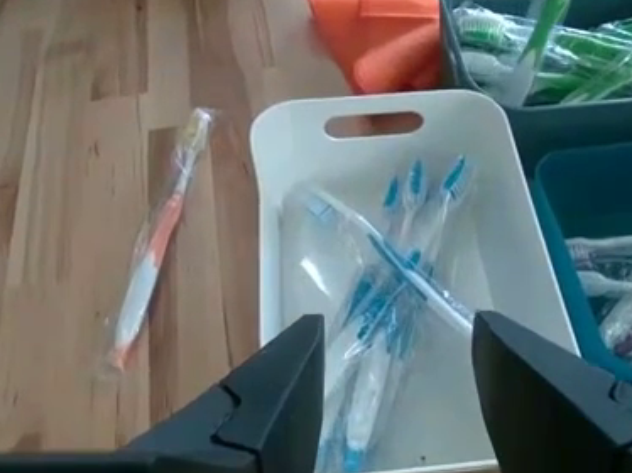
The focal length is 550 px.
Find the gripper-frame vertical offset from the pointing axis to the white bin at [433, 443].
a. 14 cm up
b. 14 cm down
b
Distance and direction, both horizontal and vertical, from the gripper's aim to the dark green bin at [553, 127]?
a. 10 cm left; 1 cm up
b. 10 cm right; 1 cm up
b
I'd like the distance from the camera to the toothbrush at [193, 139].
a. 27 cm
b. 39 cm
b
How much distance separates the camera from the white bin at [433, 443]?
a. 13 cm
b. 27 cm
b
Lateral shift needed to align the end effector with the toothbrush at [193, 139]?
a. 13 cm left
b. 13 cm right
a
